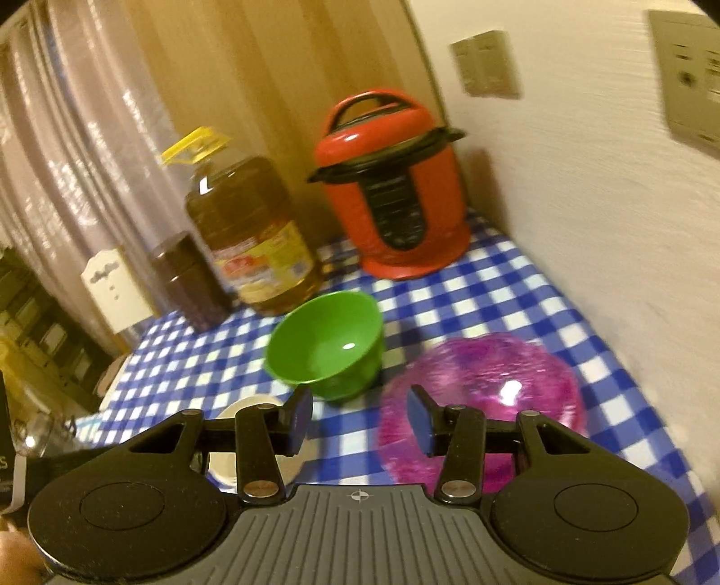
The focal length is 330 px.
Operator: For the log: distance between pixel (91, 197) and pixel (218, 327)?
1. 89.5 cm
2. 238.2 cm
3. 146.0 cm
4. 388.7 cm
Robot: 3
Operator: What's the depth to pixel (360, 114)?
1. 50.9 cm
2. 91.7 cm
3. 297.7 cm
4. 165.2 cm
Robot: 1
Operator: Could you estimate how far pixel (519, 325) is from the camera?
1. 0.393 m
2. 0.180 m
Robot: 1
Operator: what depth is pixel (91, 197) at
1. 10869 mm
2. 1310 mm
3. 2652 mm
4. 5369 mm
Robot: 2
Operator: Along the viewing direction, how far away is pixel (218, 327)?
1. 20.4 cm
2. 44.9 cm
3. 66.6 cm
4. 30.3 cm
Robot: 3
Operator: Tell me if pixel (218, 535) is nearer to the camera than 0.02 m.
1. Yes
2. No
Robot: 2
